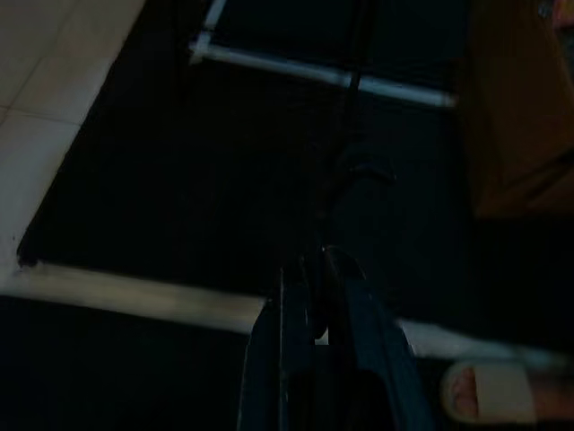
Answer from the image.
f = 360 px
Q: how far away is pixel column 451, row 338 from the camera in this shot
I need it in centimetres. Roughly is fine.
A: 68 cm.
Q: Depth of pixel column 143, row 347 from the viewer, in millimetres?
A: 652 mm.
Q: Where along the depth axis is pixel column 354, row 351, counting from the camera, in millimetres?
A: 68 mm.
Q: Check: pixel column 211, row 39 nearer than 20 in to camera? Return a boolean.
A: False
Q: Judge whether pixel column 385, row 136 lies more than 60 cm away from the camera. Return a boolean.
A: True
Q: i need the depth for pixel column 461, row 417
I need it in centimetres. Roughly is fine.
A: 63 cm.
